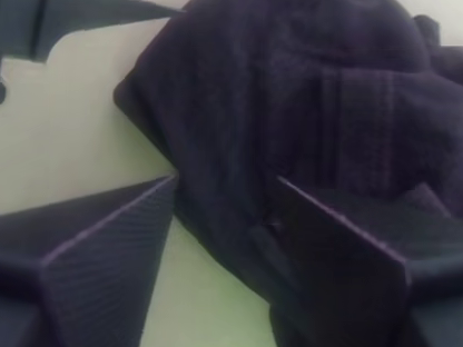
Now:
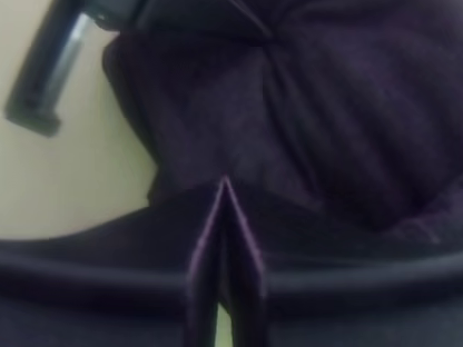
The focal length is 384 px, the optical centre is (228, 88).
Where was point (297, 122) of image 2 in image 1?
[283, 130]
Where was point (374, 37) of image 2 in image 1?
[335, 64]
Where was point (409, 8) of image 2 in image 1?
[359, 41]
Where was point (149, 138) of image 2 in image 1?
[169, 151]
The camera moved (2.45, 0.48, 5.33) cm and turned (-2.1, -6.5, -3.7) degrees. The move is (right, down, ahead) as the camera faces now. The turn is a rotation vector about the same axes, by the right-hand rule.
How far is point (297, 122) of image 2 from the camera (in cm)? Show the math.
Match in image 1: (283, 130)
Lens distortion: small
Corrected for the turn = (283, 130) rotated by (2.1, 6.5, 3.7) degrees = (326, 122)
Shift in x = 326 - 297 = 29 px
Pixels from centre = 326 - 228 = 98 px
Depth = (focal length × move right - pixels from centre × move ahead) / shift = (384 × 2.45 - 98 × 5.33) / 29 = (940.8 - 522.34) / 29 = 418.46 / 29 = 14.4 cm
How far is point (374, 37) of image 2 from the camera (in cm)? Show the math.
Match in image 1: (335, 64)
Lens distortion: too large to triangulate
Depth ≈ 14.6 cm
